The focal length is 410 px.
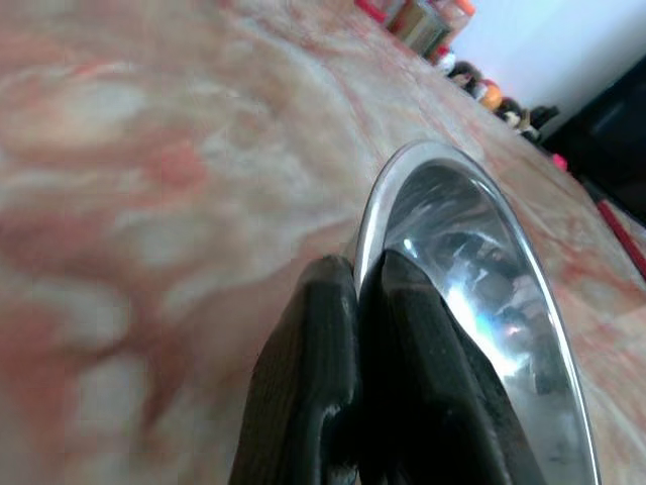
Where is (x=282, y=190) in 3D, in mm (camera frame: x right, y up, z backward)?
(-28, 32, -258)

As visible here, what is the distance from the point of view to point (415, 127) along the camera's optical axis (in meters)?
0.509

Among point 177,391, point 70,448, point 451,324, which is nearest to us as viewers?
point 451,324

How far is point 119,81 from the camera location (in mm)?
232

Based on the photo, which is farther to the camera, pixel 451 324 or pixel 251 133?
pixel 251 133

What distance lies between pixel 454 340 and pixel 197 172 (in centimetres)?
18.8

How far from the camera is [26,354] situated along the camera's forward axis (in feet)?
0.410

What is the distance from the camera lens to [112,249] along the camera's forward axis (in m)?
0.164

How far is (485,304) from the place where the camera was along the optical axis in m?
0.202

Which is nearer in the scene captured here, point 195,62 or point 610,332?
point 195,62

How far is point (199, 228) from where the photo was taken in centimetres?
19.8

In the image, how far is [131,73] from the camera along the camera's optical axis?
0.797ft

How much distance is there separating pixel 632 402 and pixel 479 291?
0.957 ft

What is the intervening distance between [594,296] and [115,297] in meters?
0.557

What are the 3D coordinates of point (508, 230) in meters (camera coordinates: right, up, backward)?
(0.086, 0.005, -0.193)

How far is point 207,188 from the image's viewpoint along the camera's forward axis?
0.219m

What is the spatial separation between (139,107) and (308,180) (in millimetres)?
112

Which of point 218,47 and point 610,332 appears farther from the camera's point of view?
point 610,332

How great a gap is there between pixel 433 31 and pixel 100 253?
116.0 centimetres

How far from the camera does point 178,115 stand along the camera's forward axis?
243mm

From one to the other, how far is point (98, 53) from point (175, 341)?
0.607 feet

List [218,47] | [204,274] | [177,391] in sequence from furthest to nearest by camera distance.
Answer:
[218,47]
[204,274]
[177,391]

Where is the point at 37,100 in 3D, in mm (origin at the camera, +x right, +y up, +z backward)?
(-135, 66, -190)
